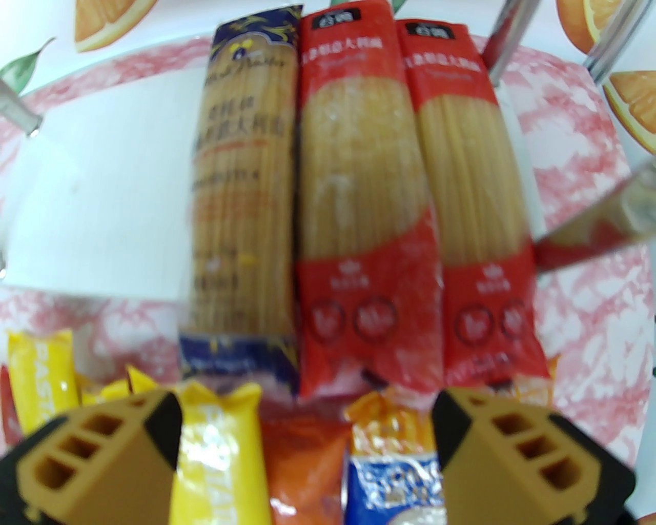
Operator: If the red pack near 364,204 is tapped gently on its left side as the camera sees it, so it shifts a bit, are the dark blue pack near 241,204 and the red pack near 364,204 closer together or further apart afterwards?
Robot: further apart
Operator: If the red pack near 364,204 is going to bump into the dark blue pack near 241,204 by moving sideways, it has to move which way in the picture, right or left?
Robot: left
